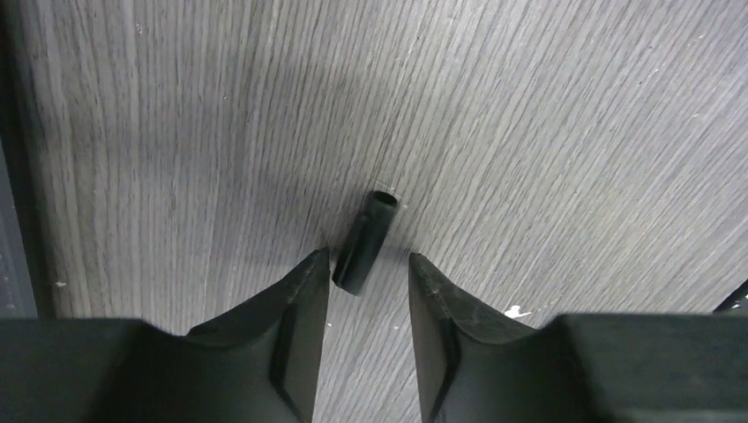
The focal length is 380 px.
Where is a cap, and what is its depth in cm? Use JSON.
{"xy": [363, 238], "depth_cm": 14.3}
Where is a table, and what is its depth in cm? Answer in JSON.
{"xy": [573, 132], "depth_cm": 13.2}
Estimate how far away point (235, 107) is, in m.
0.12
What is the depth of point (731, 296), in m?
0.18
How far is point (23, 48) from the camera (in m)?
0.11
